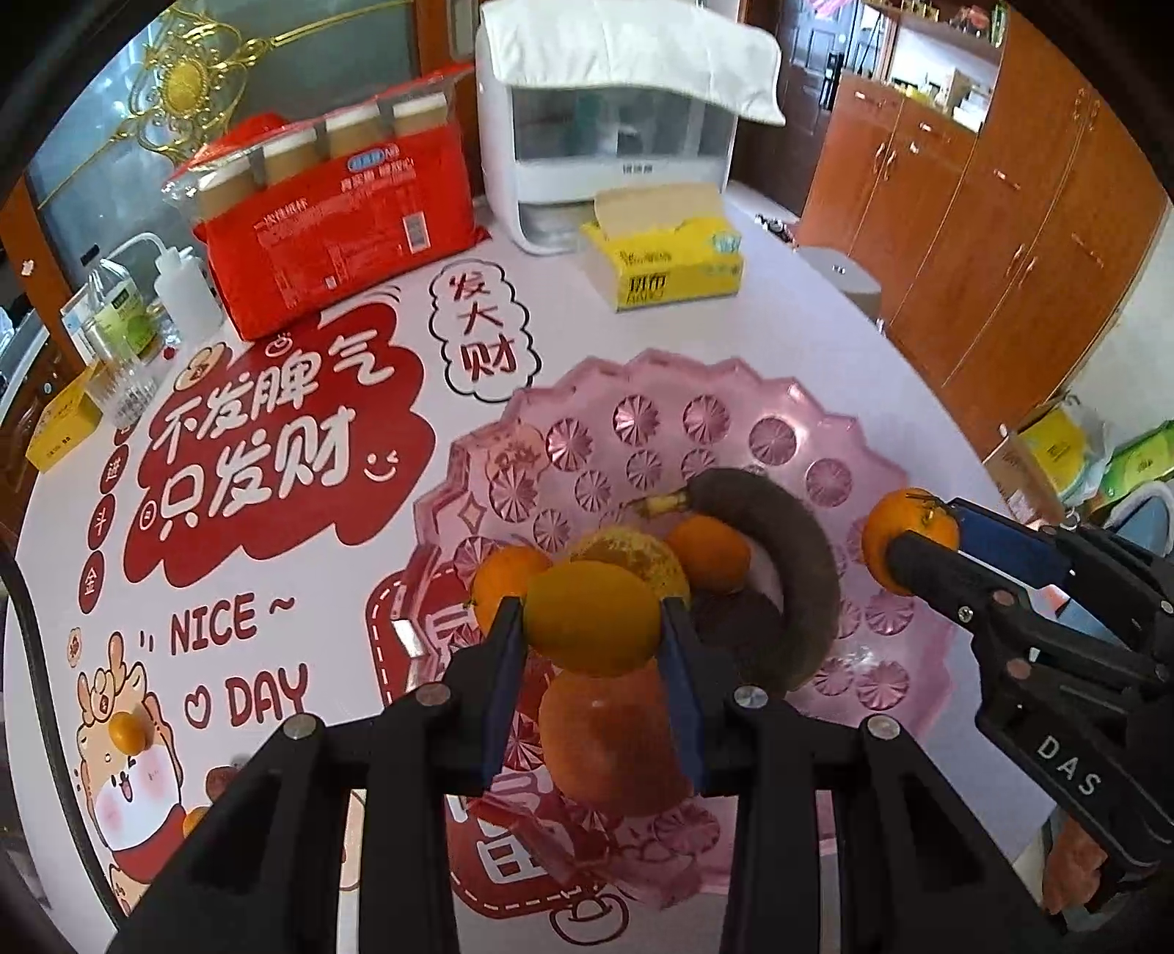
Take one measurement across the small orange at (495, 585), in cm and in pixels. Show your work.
Real span ≈ 3.5 cm
Opposite edges: (473, 609), (532, 548)
Span in pixels = √((532 − 473)² + (609 − 548)²) = 85 px
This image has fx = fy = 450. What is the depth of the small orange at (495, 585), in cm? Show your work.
Distance from the camera = focal length × real span ÷ span in pixels = 450 × 3.5 ÷ 85 = 18.5 cm
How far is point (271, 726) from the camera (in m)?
0.193
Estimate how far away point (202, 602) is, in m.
0.226
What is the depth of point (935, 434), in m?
0.323
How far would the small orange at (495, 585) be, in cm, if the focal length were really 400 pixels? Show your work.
Distance from the camera = focal length × real span ÷ span in pixels = 400 × 3.5 ÷ 85 = 16.5 cm
